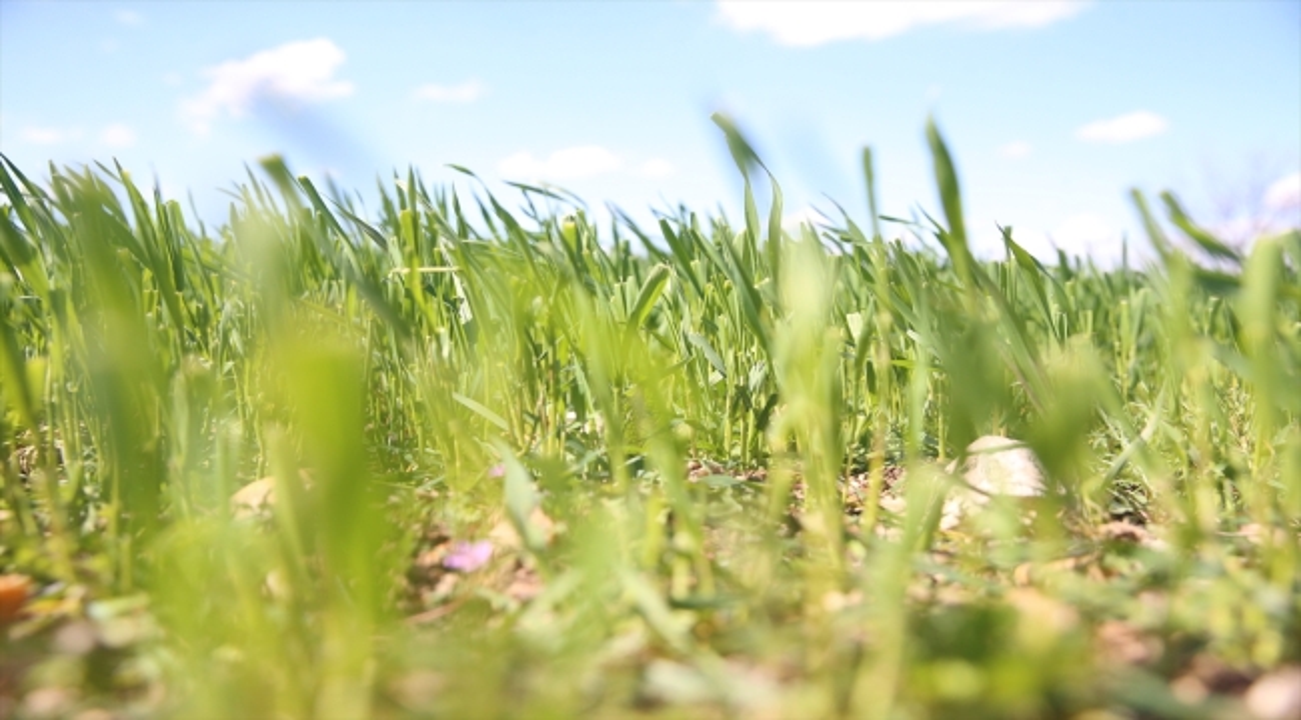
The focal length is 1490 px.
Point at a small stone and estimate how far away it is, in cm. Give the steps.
Position in the image: (993, 477)
Edges: (943, 509), (1033, 453)
Apparent span = sqrt((1033 - 943)^2 + (509 - 453)^2) = 106 px
Real span: about 6.0 cm
Depth = focal length * real span / apparent span = 1490 * 6.0 / 106 = 84.3 cm
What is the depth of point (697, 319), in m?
1.01
